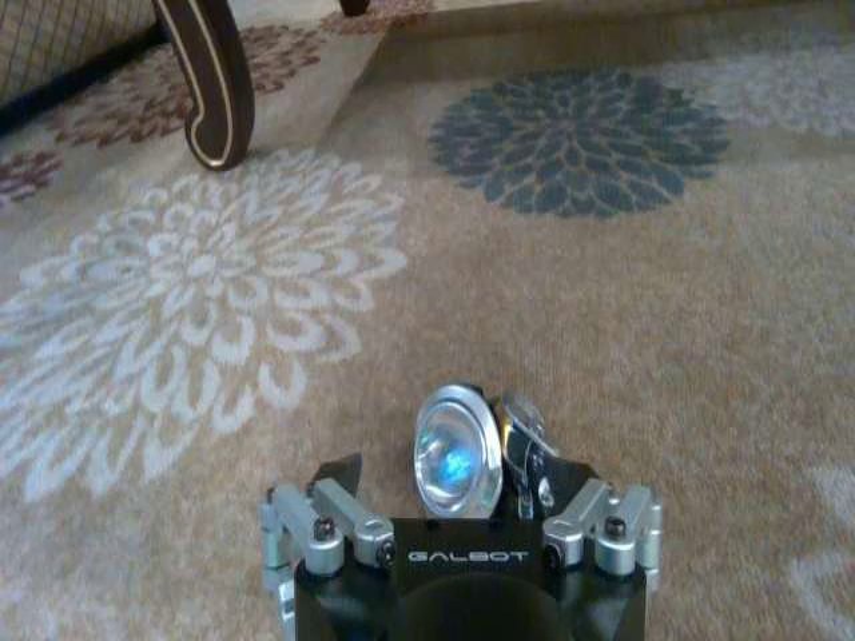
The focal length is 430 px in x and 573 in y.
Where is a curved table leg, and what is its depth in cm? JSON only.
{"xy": [201, 59], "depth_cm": 55.1}
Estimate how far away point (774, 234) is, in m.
0.388
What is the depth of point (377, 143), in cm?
61.8
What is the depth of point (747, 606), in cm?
21.5
